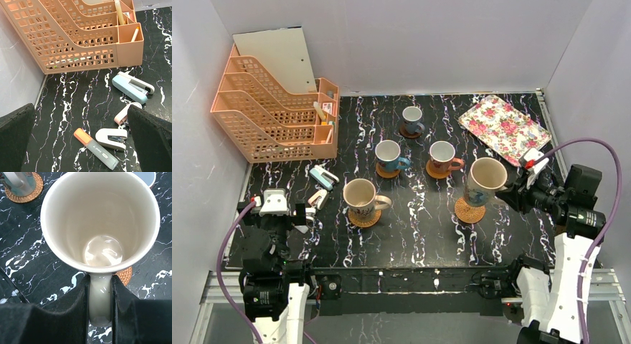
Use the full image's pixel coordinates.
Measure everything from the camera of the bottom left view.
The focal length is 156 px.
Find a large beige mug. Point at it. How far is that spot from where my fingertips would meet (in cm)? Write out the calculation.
Where the fingertips would meet: at (101, 278), depth ≈ 14.9 cm
Large beige mug: at (100, 225), depth ≈ 17.1 cm
Ahead = object depth - fingertip depth = 17.1 - 14.9 = 2.2 cm
Right of the fingertips ≈ -0.2 cm
Down from the fingertips ≈ -5.5 cm
Straight-line distance = sqrt(ahead^2 + right^2 + down^2) = sqrt(2.2^2 + (-0.2)^2 + (-5.5)^2) = 5.9 cm
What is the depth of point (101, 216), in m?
0.163
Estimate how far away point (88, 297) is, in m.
0.121
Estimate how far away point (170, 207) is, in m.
0.413
